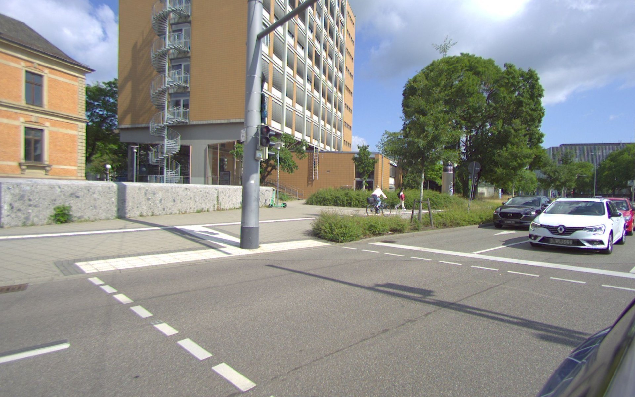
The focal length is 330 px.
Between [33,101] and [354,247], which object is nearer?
[354,247]

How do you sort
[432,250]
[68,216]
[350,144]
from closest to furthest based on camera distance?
[432,250] < [68,216] < [350,144]

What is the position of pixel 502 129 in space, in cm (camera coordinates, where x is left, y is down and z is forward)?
(-2394, -787, 4146)

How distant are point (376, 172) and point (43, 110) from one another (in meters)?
28.9

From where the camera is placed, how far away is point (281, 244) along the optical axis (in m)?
9.13

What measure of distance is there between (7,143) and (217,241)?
2467cm

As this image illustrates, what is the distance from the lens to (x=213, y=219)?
44.7 feet

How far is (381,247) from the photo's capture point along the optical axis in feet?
29.9

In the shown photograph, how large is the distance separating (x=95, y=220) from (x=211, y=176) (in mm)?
22453

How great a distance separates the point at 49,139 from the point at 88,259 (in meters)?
25.9

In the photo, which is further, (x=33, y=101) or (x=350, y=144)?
(x=350, y=144)

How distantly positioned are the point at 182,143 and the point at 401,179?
29.8 meters

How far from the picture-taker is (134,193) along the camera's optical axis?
13486 millimetres

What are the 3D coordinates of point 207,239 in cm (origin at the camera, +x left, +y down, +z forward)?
(306, 123, 949)

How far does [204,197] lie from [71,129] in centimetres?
1932

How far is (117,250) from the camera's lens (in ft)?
25.3

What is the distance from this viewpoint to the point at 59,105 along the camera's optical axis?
2690 centimetres

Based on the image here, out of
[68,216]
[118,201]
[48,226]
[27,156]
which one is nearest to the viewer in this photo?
[48,226]

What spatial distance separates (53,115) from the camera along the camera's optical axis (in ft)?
86.4

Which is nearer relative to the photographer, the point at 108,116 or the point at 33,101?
the point at 33,101

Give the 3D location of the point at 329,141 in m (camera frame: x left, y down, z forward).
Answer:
(-2.85, -9.04, 57.95)

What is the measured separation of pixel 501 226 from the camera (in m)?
15.4

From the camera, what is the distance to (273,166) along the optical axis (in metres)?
31.8
